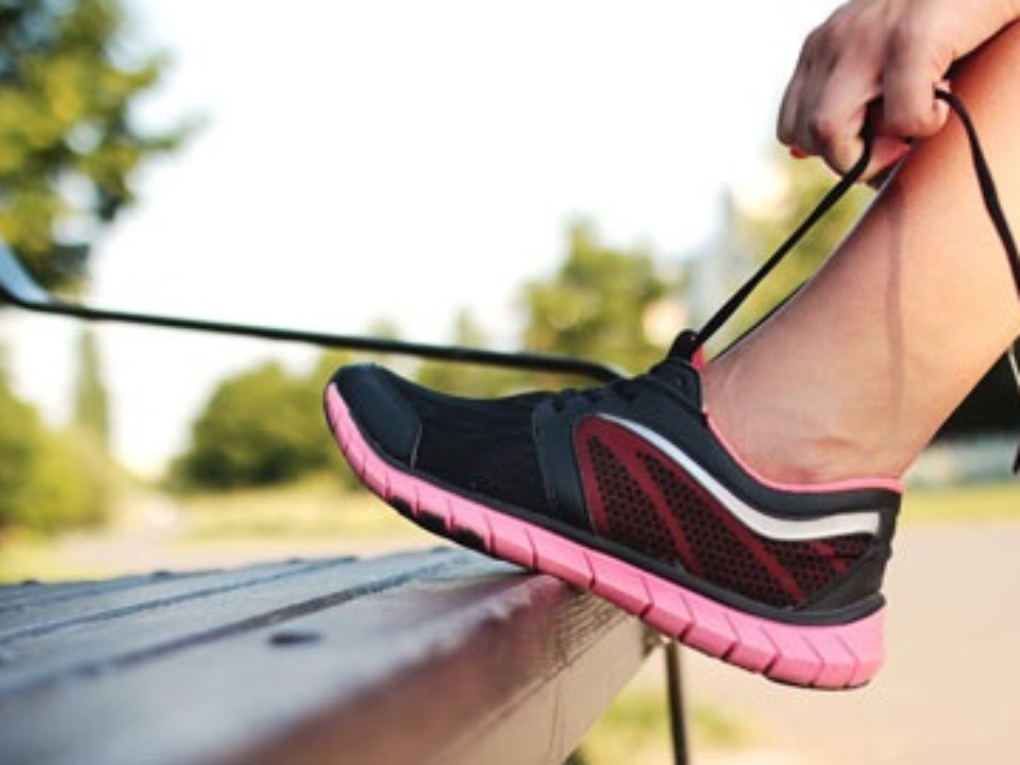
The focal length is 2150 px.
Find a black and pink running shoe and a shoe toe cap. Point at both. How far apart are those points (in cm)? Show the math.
Black and pink running shoe: pixel (650, 497), depth ≈ 86.8 cm
Shoe toe cap: pixel (381, 409), depth ≈ 90.0 cm
Offset across the image ≈ 11.6 cm
Depth offset = 90.0 - 86.8 = 3.2 cm
Distance = √(offset across the image² + depth offset²) = √(11.6² + 3.2²) = 12.0 cm
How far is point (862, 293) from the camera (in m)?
0.87
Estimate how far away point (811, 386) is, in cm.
87.6
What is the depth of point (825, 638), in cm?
85.5
